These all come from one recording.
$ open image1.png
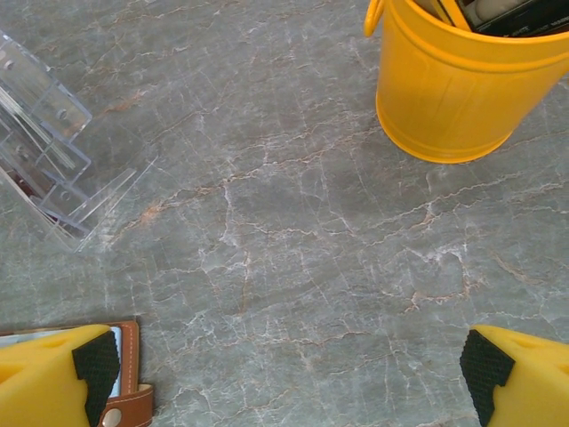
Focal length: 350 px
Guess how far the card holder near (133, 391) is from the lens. About 22.3 cm.
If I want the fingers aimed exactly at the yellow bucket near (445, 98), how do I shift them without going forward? It needs 7.4 cm right and 4.9 cm up.
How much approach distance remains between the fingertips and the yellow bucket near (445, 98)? 10.1 cm more.
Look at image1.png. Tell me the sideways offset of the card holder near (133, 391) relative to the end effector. I'd say 10.1 cm left.
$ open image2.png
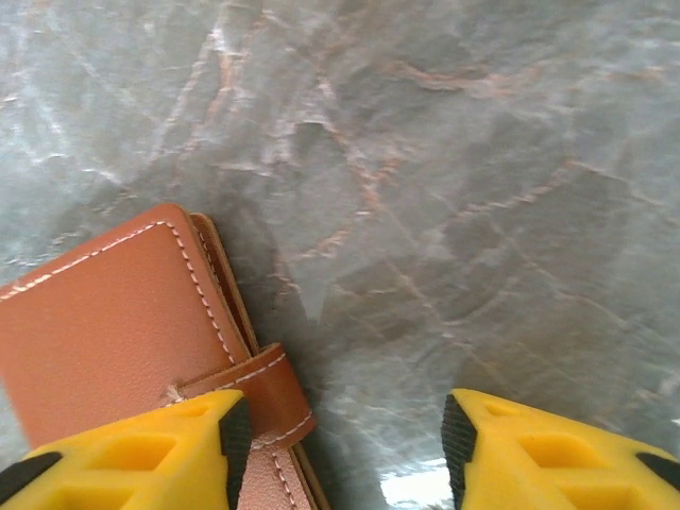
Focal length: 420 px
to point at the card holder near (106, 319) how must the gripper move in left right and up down Translate 6.1 cm left and 1.1 cm up.
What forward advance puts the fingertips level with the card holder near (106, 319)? 1.8 cm.
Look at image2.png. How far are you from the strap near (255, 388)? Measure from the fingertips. About 2.1 cm straight-line.
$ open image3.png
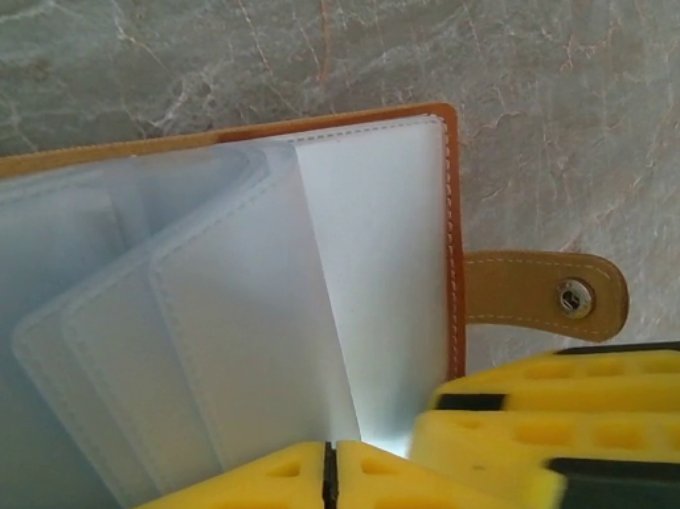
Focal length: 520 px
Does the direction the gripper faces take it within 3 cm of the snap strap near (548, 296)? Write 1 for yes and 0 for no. 0
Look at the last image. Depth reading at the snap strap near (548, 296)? About 12.5 cm.
